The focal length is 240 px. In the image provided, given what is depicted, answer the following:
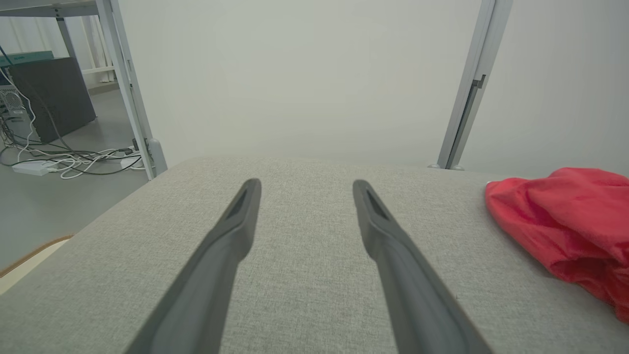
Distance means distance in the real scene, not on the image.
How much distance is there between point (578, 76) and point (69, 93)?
7.796 ft

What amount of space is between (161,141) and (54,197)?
22.07 inches

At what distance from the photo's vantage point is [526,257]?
24.3cm

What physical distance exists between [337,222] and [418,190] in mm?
149

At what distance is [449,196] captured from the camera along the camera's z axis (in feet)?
1.133

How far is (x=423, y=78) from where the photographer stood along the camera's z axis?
0.625 m

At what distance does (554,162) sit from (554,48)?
12.39 inches

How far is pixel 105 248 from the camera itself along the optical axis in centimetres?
26.1

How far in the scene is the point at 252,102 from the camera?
0.730 metres

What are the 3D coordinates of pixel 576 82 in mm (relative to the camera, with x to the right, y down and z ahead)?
(655, -225, 568)

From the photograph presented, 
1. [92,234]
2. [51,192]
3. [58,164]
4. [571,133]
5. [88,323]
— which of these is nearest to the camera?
[88,323]

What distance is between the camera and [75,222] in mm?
817

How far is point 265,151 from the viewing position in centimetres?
79.2

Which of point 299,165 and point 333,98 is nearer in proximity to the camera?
point 299,165

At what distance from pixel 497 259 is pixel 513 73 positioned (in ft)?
1.884

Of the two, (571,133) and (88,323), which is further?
(571,133)

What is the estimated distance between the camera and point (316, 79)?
670mm

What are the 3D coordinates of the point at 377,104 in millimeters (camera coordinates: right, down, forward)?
(175, -189, 674)

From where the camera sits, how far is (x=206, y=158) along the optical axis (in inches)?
19.33

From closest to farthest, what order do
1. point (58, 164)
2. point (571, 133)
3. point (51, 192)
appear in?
1. point (571, 133)
2. point (51, 192)
3. point (58, 164)

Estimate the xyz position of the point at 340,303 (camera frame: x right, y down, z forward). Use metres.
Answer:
(0.022, 0.113, 0.206)

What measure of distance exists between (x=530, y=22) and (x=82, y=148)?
6.557 ft

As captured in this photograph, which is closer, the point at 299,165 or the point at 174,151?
the point at 299,165
